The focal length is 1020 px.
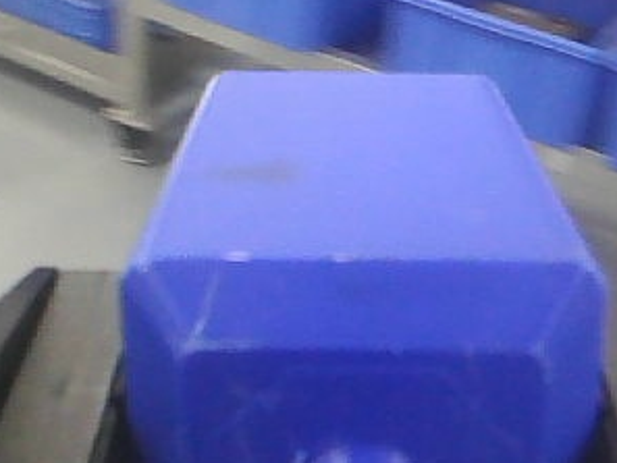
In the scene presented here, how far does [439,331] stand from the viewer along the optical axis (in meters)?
0.090

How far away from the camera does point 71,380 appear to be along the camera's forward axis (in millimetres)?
97

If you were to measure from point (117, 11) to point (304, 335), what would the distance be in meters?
2.021

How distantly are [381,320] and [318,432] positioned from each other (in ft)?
0.037

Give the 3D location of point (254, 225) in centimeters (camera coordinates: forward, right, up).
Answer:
(9.9, -0.5, 0.1)

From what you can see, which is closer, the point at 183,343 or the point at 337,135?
the point at 183,343

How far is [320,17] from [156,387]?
64.77 inches

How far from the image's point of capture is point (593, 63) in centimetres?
141.3

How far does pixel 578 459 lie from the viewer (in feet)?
0.320

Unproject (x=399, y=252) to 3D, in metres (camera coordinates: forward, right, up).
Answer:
(0.094, 0.008, -0.002)

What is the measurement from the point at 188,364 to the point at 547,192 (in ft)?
0.145

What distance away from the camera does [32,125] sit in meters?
2.158

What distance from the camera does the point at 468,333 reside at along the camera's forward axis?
0.090 m

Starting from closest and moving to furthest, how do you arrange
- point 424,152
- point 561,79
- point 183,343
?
point 183,343 → point 424,152 → point 561,79

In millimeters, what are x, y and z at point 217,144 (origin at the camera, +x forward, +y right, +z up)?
(115, -10, 10)

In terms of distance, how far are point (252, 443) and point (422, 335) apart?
0.059 feet

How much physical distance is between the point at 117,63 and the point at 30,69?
0.369 meters

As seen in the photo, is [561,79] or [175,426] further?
[561,79]

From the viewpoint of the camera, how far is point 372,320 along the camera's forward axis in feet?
0.299

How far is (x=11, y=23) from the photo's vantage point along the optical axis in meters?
2.244

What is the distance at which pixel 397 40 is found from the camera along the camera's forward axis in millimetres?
1587

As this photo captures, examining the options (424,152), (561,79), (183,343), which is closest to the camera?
(183,343)
